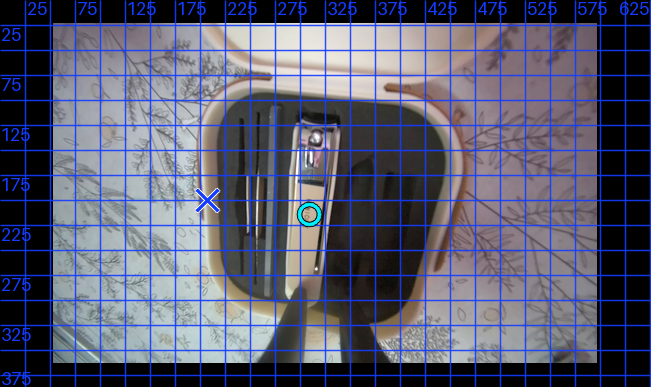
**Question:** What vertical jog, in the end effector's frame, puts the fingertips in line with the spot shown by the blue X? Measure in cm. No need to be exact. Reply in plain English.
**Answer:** I'd say 4 cm up.

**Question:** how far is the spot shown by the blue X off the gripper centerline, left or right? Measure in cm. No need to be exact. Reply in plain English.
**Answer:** That's 6 cm left.

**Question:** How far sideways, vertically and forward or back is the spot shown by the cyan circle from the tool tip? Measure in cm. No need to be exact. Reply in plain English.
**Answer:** Approximately 1 cm left, 4 cm up and 1 cm forward.

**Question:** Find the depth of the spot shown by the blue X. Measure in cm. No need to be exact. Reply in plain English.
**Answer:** It's roughly 10 cm from the lens.

